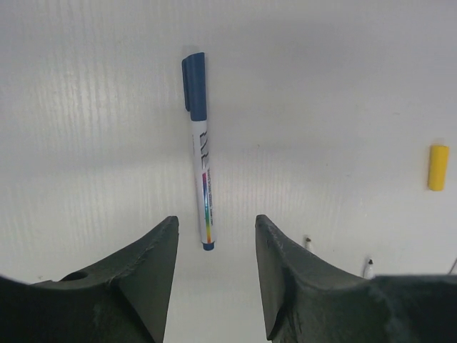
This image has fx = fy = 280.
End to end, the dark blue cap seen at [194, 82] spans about 40 millimeters.
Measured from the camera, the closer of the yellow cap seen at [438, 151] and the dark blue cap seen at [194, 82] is the dark blue cap.
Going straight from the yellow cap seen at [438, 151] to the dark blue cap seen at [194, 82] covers 209 millimeters.
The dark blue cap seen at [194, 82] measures 14 millimeters across.
